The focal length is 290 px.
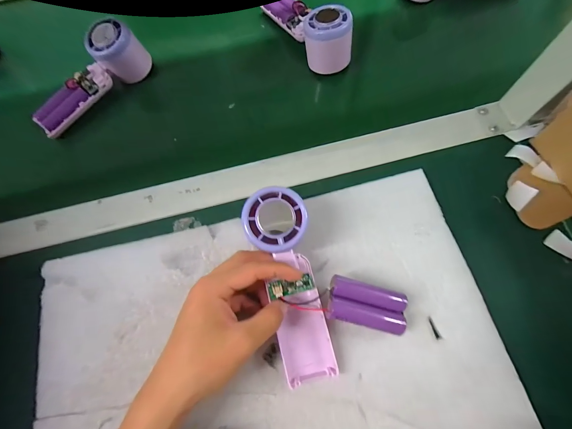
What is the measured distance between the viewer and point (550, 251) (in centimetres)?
27.5

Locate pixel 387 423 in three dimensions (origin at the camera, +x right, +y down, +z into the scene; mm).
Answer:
(82, 169, 230)

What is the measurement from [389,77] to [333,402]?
590 millimetres

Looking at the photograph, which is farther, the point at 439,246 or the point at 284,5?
the point at 284,5

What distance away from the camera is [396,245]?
0.279 m

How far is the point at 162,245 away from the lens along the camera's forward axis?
0.294 metres

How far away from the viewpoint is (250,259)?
9.45 inches

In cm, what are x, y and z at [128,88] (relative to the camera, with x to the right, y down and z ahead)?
(-22.2, -17.8, 40.3)

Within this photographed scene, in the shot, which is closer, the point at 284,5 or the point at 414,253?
the point at 414,253

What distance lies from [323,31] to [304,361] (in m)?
0.349

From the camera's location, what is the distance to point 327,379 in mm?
247

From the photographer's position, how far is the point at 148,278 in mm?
281

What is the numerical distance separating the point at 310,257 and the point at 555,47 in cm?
29.5

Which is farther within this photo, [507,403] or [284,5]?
[284,5]

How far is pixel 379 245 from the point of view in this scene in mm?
281

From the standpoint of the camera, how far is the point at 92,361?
26.2cm

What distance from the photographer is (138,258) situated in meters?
0.285

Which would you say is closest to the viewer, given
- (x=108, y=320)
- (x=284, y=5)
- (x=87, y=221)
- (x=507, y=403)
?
(x=507, y=403)

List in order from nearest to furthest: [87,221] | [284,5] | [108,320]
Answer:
[108,320], [87,221], [284,5]

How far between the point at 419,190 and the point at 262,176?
0.167 meters

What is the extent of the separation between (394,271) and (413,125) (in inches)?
7.12

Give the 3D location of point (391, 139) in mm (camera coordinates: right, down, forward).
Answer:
(125, -89, 338)

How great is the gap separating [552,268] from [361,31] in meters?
0.557
